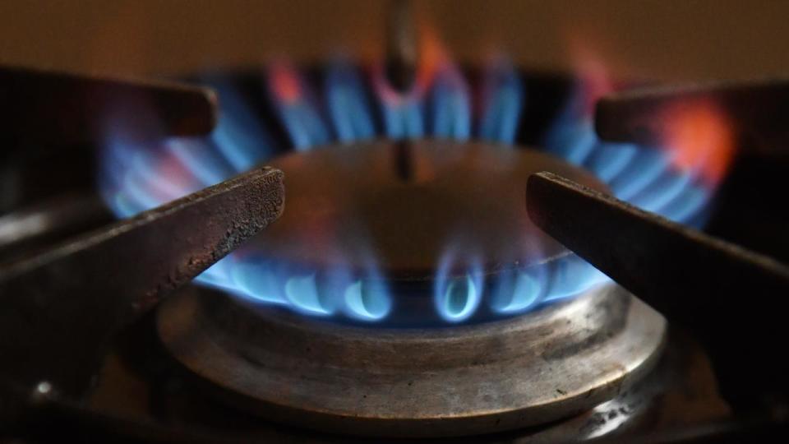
Along the camera's viewing axis, the blue flame @ (400, 121) is 31.8 cm out.
The depth offset of the surface at (340, 2) relative to the burner base ring @ (416, 363) is 17.5 cm.
distance from the blue flame @ (400, 121) to the burner base ring @ (416, 363) is roughly 10.1 cm
The burner cap @ (410, 206) is at a depth of 25.3 cm.
The burner cap @ (410, 206) and the surface at (754, 43) sit about 16.8 cm from each other.
